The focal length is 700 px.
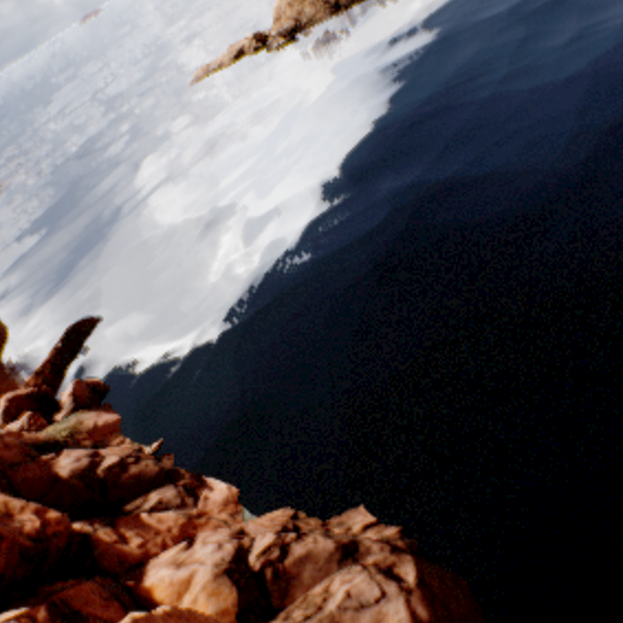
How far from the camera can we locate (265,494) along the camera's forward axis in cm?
1268

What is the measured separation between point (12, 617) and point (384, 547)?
4.70m

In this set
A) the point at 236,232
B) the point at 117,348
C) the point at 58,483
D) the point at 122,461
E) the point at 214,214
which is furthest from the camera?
the point at 214,214

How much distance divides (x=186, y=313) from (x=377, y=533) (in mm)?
11073

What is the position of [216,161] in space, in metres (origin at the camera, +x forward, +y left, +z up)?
(30.76, 4.26, 6.66)

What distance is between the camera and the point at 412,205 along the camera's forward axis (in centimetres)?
1835

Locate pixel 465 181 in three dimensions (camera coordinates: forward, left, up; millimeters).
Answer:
(17992, -3837, 3311)

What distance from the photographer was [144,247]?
26521mm

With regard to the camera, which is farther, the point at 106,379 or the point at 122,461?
the point at 106,379

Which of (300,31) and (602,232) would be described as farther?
(300,31)

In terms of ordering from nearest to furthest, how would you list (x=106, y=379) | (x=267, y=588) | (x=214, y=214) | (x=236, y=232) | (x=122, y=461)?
(x=267, y=588)
(x=122, y=461)
(x=106, y=379)
(x=236, y=232)
(x=214, y=214)

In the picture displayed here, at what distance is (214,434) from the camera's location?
14819 mm

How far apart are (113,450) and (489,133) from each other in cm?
1288

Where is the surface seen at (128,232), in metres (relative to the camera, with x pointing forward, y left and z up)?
(29.05, 7.73, 3.36)

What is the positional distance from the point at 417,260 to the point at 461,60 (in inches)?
482

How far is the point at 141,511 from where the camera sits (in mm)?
12405

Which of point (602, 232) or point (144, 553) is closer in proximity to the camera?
point (144, 553)

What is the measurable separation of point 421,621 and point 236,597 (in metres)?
2.26

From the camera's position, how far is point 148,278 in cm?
2390

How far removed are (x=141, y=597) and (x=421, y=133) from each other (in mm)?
16789

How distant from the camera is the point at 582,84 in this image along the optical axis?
62.1 feet

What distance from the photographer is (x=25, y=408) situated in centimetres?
1789

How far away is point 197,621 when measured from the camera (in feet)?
23.8
